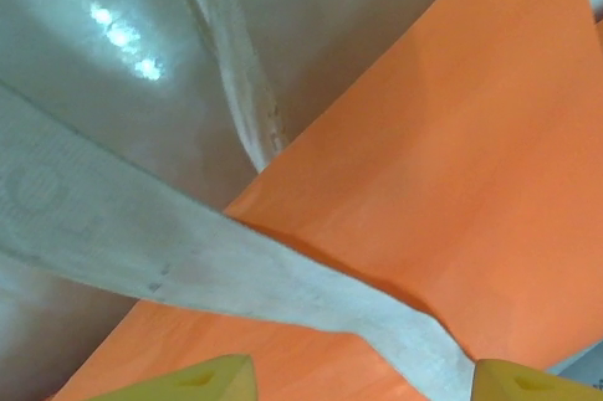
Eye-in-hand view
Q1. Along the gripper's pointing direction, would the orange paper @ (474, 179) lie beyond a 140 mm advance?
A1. no

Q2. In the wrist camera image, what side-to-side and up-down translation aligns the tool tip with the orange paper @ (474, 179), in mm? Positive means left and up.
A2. -33, +13

